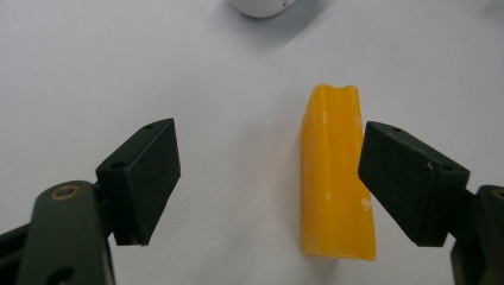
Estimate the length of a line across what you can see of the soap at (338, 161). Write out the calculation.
True size ≈ 10.3 cm
Edges: (338, 88), (338, 257)
Size in the image = 257 − 88 = 169 px
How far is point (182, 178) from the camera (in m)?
0.214
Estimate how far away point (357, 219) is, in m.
0.142
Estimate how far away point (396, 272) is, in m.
0.188
